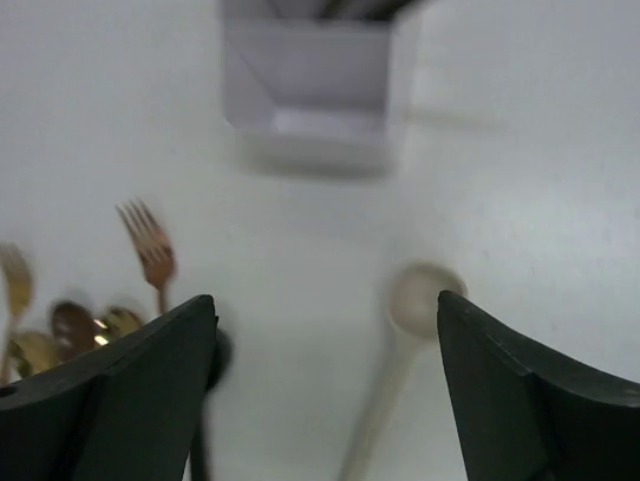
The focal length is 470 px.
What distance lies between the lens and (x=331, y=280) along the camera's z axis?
30.5cm

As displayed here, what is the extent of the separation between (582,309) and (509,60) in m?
0.161

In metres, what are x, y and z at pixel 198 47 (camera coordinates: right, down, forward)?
(-0.090, -0.143, 0.350)

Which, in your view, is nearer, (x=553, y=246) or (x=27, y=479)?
(x=27, y=479)

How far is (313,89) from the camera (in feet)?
0.935

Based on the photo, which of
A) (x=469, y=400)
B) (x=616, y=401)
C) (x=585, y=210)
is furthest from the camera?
(x=585, y=210)

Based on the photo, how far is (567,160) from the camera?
276 mm

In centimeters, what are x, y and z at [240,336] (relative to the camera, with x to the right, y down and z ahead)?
(-5.3, 6.4, 31.7)

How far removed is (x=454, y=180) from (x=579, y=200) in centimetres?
7.5

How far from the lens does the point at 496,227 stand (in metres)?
0.282

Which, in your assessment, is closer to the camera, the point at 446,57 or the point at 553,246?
the point at 553,246

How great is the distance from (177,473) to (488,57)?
0.950 feet

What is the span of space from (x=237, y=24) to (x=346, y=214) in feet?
0.424

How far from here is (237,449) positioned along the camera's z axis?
12.16 inches

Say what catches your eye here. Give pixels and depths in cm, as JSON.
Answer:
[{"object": "pale spoon", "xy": [413, 301], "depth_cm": 27.9}]

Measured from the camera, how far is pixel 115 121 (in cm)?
36.2

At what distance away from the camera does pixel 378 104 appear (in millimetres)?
284

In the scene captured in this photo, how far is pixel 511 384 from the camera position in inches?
3.20
